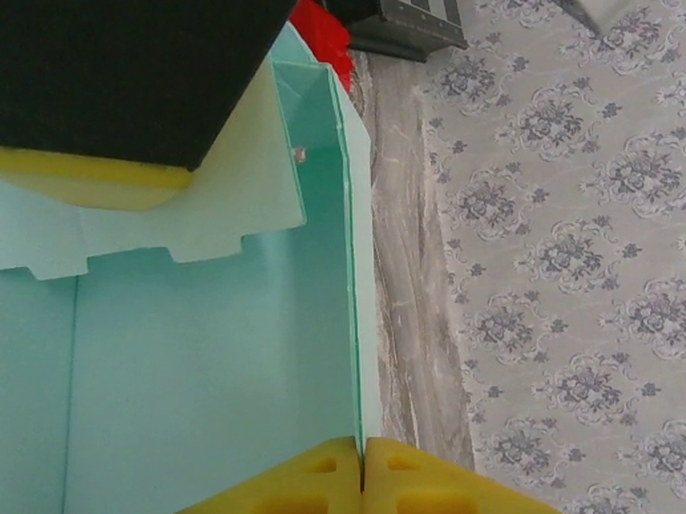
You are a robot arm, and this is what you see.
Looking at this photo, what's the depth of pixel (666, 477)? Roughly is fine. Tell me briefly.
It's about 41 cm away.
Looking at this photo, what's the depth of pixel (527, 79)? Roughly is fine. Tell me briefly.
It's about 45 cm away.
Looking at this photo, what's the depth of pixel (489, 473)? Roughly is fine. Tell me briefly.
It's about 49 cm away.
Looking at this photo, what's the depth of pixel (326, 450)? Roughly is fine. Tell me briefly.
It's about 8 cm away.
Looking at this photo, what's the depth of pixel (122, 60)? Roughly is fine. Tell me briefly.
It's about 7 cm away.
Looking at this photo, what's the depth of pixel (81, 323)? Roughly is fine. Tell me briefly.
It's about 16 cm away.
